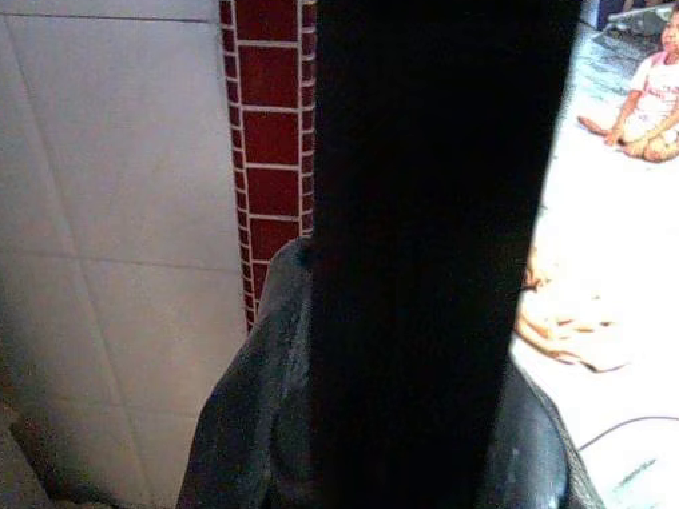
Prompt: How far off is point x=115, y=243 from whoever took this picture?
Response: Looks like 0.536m.

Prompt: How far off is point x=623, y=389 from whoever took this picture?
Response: Looks like 1.062m.

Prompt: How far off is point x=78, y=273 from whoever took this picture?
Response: Looks like 0.564m.

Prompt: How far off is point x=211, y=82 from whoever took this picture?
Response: Looks like 0.426m.

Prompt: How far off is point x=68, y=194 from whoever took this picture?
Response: Looks like 0.509m.

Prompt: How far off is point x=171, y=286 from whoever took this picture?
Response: Looks like 0.558m.

